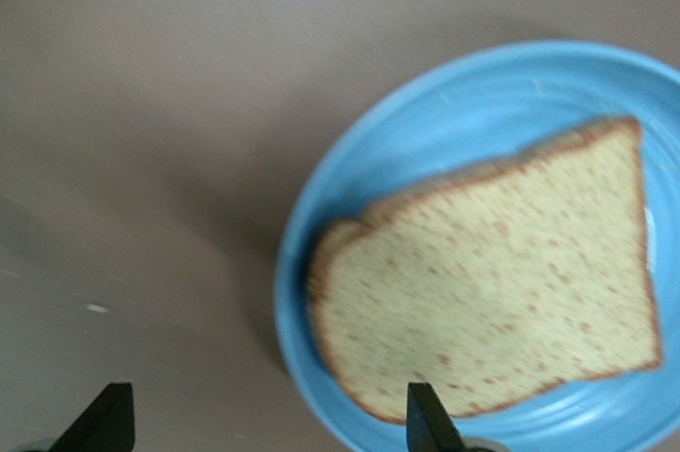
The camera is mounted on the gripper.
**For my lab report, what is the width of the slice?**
138 mm

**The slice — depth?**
189 mm

